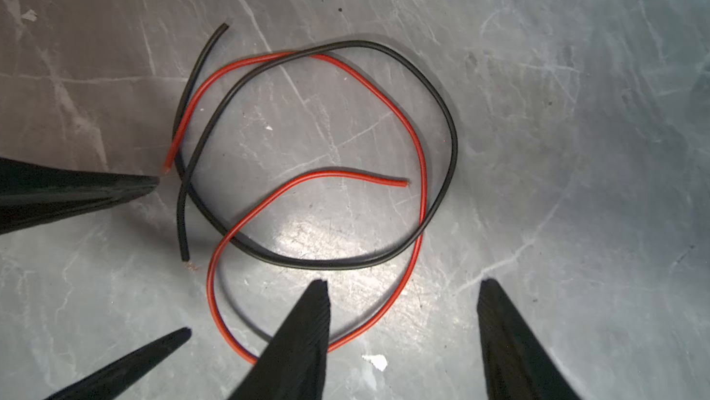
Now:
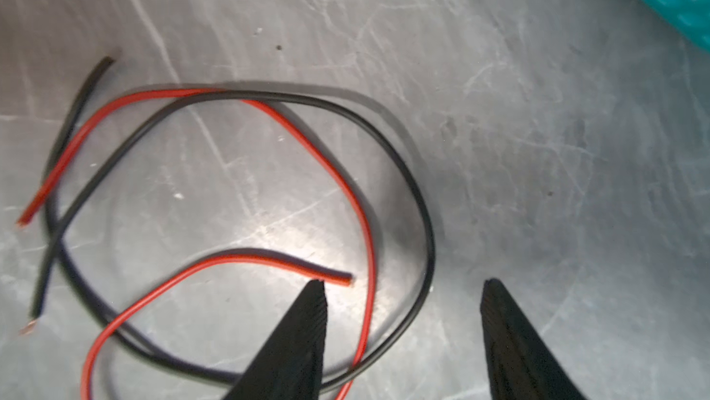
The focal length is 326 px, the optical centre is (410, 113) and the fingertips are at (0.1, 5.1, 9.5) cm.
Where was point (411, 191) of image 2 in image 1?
[445, 110]
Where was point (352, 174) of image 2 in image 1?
[400, 100]
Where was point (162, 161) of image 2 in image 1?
[255, 102]
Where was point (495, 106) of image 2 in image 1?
[504, 41]
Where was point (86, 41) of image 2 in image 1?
[193, 16]
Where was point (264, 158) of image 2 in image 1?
[333, 93]
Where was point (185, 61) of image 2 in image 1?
[269, 25]
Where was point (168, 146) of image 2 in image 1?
[259, 90]
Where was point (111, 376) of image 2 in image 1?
[223, 276]
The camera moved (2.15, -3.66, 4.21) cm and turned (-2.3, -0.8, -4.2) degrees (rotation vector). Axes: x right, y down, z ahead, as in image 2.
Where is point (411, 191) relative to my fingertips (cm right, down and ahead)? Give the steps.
Match in image 1: (445, 110)
Lens distortion: small
Without the rotation = (445, 110) rotated by (2.3, 0.8, 4.2) degrees = (450, 100)
Shift in y = 100 - 191 = -91 px
Pixels from centre = 100 - 113 = -13 px
Depth = (focal length × move down - pixels from centre × move ahead) / shift = (326 × (-3.66) - (-13) × 4.21) / (-91) = (-1193.16 - (-54.73)) / (-91) = -1138.43 / (-91) = 12.5 cm
Right of the camera ≈ 0.0 cm
Down from the camera ≈ 2.8 cm
From the fingertips = (right, down, depth) - fingertips = (0.0, 2.8, 12.5) - (0.1, 5.1, 9.5) = (-0.1, -2.3, 3.0) cm
If I closed now, would that point be between the fingertips? no
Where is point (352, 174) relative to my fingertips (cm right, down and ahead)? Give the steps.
Match in image 1: (400, 100)
Lens distortion: small
Without the rotation = (400, 100) rotated by (2.3, 0.8, 4.2) degrees = (406, 86)
Shift in y = 86 - 174 = -88 px
Pixels from centre = 86 - 113 = -27 px
Depth = (focal length × move down - pixels from centre × move ahead) / shift = (326 × (-3.66) - (-27) × 4.21) / (-88) = (-1193.16 - (-113.67)) / (-88) = -1079.49 / (-88) = 12.3 cm
Right of the camera ≈ -2.2 cm
Down from the camera ≈ 2.1 cm
From the fingertips = (right, down, depth) - fingertips = (-2.2, 2.1, 12.3) - (0.1, 5.1, 9.5) = (-2.3, -3.0, 2.8) cm
If I closed now, would that point be between the fingertips? no
